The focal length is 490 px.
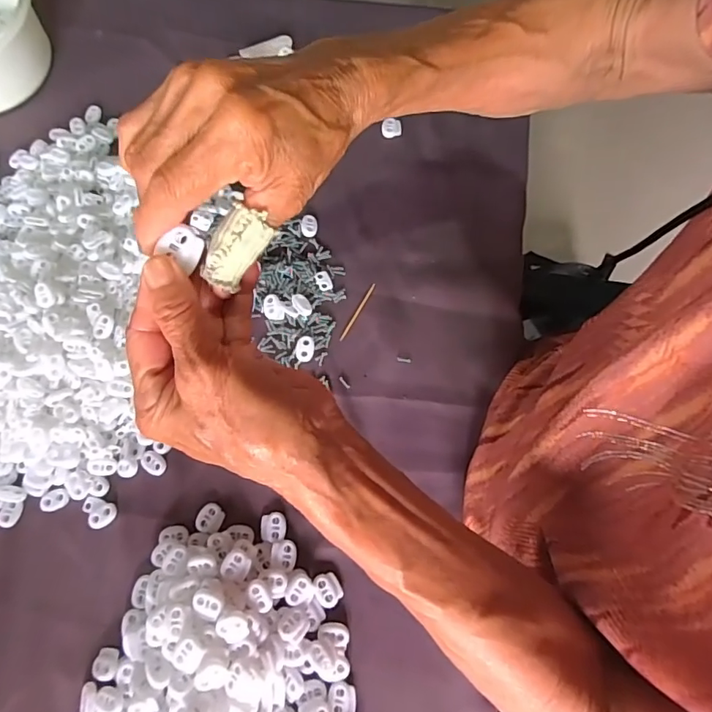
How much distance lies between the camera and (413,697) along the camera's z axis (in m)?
0.363

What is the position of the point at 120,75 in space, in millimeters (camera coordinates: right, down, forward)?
(-267, -317, 507)

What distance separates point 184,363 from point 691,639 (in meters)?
0.232

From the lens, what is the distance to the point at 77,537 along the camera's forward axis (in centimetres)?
37.2

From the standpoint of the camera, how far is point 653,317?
0.964 ft

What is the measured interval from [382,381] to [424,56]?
250 millimetres

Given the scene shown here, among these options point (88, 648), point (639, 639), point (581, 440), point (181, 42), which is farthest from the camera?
point (181, 42)

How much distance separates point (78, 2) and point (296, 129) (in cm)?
52.8

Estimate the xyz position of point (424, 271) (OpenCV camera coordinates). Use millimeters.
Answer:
(60, -80, 454)

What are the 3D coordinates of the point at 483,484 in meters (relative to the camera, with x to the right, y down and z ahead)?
(0.092, 0.093, 0.381)

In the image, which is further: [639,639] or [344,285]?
[344,285]

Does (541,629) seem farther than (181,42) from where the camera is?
No

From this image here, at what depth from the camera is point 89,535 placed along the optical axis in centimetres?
37.3

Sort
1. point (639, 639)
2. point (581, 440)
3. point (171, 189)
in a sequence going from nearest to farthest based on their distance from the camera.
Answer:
1. point (171, 189)
2. point (639, 639)
3. point (581, 440)

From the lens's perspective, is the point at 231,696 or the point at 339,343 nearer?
the point at 231,696

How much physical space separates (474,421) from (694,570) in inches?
7.81

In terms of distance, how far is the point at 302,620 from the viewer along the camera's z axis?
14.03 inches

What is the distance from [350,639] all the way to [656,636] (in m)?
0.206

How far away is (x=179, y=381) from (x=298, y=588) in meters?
0.236

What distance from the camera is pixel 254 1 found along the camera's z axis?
0.535 meters

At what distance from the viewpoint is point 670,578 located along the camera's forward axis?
0.243 metres

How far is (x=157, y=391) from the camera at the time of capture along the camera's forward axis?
0.677ft

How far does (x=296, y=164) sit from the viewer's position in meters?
0.198
